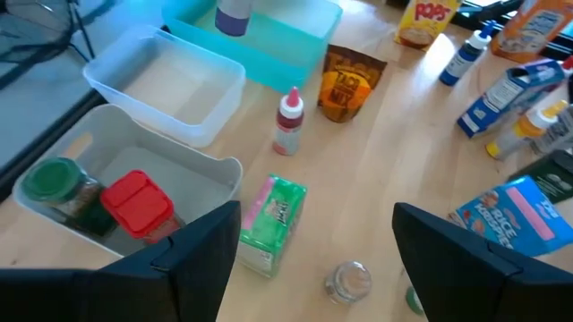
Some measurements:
Which is closer to the camera if you compare the red-lidded jar at (135, 199) and the point at (242, 112)? Tell me briefly.
Answer: The red-lidded jar at (135, 199) is the nearer one.
Depth-wise, which is further back, the point at (332, 122) or the green-lidded jar at (52, 182)? Tell me briefly.
Answer: The point at (332, 122) is the farther one.
Check whether the point at (47, 234) lies at a greater depth than the point at (18, 72). Reply YES or NO.
Answer: NO
What's the camera's distance to the point at (202, 196)? Tell me briefly.
Answer: I'd estimate 379 mm.
If you measured from the camera, would the point at (514, 80) or the point at (394, 75) be closer? Tell me briefly.
Answer: That would be the point at (514, 80).
